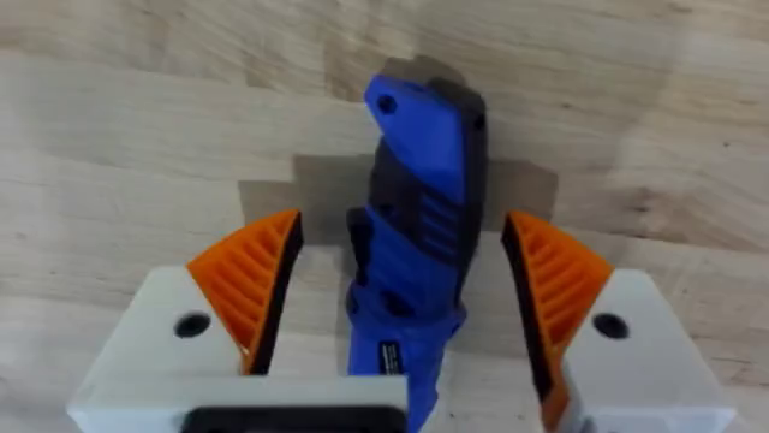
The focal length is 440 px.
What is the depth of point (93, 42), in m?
0.179
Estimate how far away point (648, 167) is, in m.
0.196
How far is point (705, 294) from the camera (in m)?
0.228
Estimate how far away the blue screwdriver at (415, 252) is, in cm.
18.9
